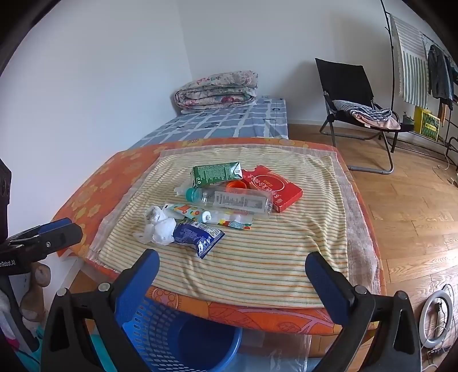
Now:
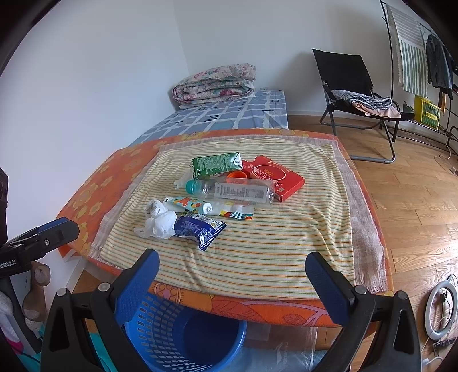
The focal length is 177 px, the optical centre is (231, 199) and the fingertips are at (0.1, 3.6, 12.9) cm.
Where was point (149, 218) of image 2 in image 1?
[149, 224]
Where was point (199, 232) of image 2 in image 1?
[198, 240]
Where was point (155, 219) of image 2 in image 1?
[155, 226]
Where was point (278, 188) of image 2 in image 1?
[277, 199]
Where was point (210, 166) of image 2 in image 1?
[210, 175]
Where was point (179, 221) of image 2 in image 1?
[178, 228]
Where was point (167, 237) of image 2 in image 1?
[167, 243]
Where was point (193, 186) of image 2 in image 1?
[193, 194]
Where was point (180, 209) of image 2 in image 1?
[179, 217]
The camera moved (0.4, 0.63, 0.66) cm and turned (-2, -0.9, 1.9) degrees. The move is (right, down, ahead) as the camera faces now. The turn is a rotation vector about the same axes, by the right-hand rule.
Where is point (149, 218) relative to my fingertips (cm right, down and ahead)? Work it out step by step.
In image 1: (149, 224)
Lens distortion: small
Corrected for the turn = (149, 224) rotated by (2, 0.9, -1.9) degrees = (153, 220)
Parallax in x = 153 - 149 = 4 px, too small to triangulate
Depth by eye ~ 29.9 cm
Right of the camera ~ -15.0 cm
Down from the camera ~ 3.6 cm
From the fingertips = (right, down, depth) - fingertips = (-15.0, 3.6, 29.9) - (0.1, 3.6, 12.9) = (-15.1, 0.0, 17.0) cm
If I closed now, would that point be between the fingertips? no
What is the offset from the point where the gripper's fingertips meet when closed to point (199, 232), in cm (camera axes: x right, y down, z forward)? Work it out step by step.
In image 1: (198, 240)
Lens distortion: small
Corrected for the turn = (198, 240) rotated by (2, 0.9, -1.9) degrees = (202, 234)
Parallax in x = 202 - 199 = 3 px, too small to triangulate
Depth by eye ~ 29.5 cm
Right of the camera = (x - centre x) * depth / focal length = (199 - 231) * 29.5 / 177 = -5.3 cm
Down from the camera = (y - centre y) * depth / focal length = (232 - 199) * 29.5 / 177 = 5.5 cm
From the fingertips = (right, down, depth) - fingertips = (-5.3, 5.5, 29.5) - (0.1, 3.6, 12.9) = (-5.4, 1.9, 16.6) cm
If I closed now, would that point be between the fingertips? no
